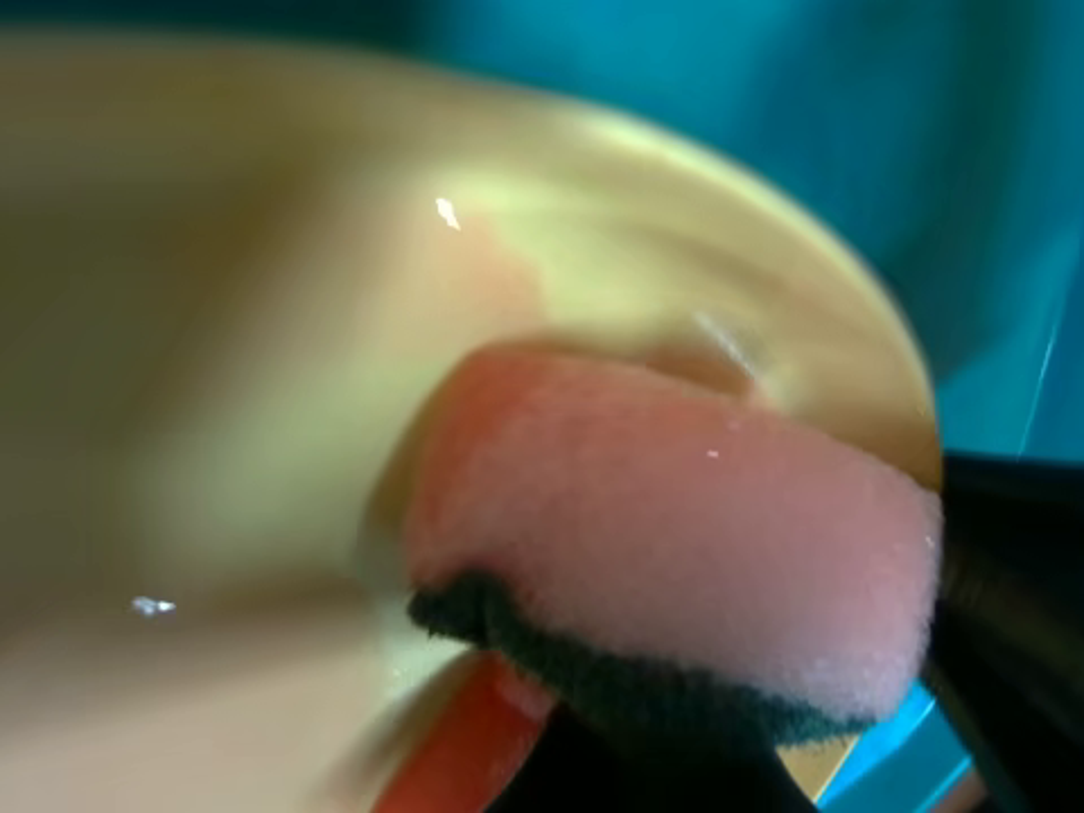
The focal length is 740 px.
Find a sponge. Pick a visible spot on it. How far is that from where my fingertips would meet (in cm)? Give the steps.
Where the fingertips would meet: at (640, 667), depth: about 9.5 cm
Sponge: at (662, 543), depth: about 6.0 cm
Ahead = object depth - fingertip depth = 6.0 - 9.5 = -3.5 cm
Right of the fingertips: about 0.2 cm
Down from the fingertips: about -2.3 cm
Straight-line distance = sqrt(ahead^2 + right^2 + down^2) = sqrt((-3.5)^2 + 0.2^2 + (-2.3)^2) = 4.2 cm
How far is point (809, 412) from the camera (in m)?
0.09
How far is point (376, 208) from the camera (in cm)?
6.1
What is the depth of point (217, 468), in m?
0.06
